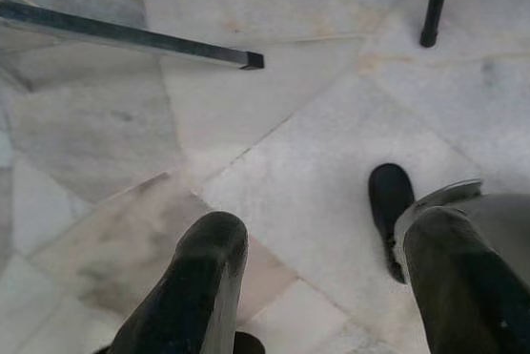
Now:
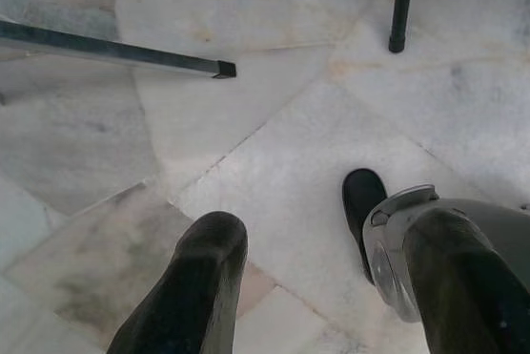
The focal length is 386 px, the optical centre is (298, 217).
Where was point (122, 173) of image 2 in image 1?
[147, 162]
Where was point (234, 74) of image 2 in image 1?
[261, 66]
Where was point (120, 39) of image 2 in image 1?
[147, 27]
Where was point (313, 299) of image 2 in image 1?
[334, 293]
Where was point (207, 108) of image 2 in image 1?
[234, 99]
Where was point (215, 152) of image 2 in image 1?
[241, 143]
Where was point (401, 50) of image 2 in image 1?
[433, 44]
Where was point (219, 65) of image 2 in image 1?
[248, 56]
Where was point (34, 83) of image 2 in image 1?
[62, 70]
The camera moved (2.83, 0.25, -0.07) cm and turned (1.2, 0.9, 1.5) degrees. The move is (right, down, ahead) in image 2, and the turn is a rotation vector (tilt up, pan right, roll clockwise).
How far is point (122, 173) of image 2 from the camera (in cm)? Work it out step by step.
In image 1: (147, 162)
Lens distortion: small
Corrected for the turn = (147, 162) rotated by (-1.2, -0.9, -1.5) degrees = (139, 174)
Shift in x = 139 - 122 = 17 px
Pixels from centre = 139 - 298 = -159 px
Depth = (focal length * move right - pixels from centre * move ahead) / shift = (386 * 2.83 - (-159) * (-0.07)) / 17 = (1092.38 - 11.13) / 17 = 1081.25 / 17 = 63.6 cm
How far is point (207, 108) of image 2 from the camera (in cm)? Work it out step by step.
In image 1: (234, 99)
Lens distortion: small
Corrected for the turn = (234, 99) rotated by (-1.2, -0.9, -1.5) degrees = (225, 109)
Shift in x = 225 - 207 = 18 px
Pixels from centre = 225 - 298 = -73 px
Depth = (focal length * move right - pixels from centre * move ahead) / shift = (386 * 2.83 - (-73) * (-0.07)) / 18 = (1092.38 - 5.11) / 18 = 1087.27 / 18 = 60.4 cm
